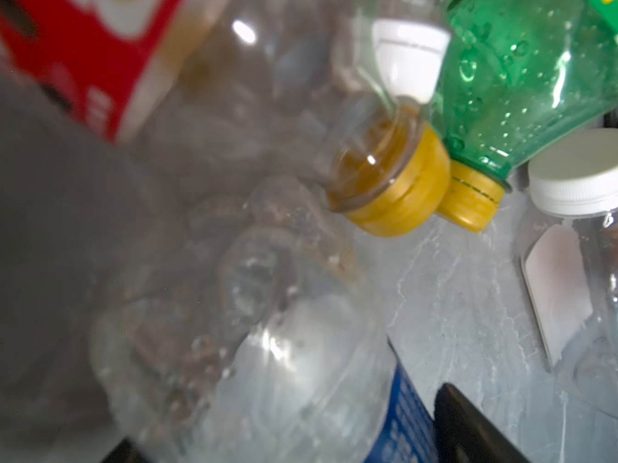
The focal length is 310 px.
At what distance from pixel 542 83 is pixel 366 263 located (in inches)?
3.11

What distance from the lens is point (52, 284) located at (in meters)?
0.082

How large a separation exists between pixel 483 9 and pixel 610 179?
0.085 metres

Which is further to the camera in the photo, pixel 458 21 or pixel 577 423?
pixel 577 423

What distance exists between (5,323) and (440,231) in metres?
0.150

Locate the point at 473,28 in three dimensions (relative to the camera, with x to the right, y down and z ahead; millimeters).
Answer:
(51, -58, 93)

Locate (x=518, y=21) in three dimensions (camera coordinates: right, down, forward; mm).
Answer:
(60, -56, 86)

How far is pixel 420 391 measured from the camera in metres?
0.156

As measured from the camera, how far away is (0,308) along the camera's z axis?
79 mm

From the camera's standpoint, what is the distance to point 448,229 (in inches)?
5.55

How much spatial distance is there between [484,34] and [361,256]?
0.079m

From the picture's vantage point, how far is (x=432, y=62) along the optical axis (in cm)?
7.7

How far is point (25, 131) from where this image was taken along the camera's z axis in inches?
2.87

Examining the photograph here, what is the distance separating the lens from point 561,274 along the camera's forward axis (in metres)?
0.152

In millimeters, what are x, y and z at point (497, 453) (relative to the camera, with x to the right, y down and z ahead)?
(42, 47, 69)

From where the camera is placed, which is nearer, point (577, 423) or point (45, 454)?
point (45, 454)

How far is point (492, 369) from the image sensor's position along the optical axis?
0.595 feet

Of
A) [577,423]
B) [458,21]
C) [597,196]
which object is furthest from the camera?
[577,423]

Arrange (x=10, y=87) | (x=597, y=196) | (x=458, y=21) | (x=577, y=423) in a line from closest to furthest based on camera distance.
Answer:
(x=10, y=87), (x=458, y=21), (x=597, y=196), (x=577, y=423)

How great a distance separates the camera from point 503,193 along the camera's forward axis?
0.108 meters

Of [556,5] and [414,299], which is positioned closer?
[556,5]

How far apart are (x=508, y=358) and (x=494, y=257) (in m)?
0.071

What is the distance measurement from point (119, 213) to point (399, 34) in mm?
85
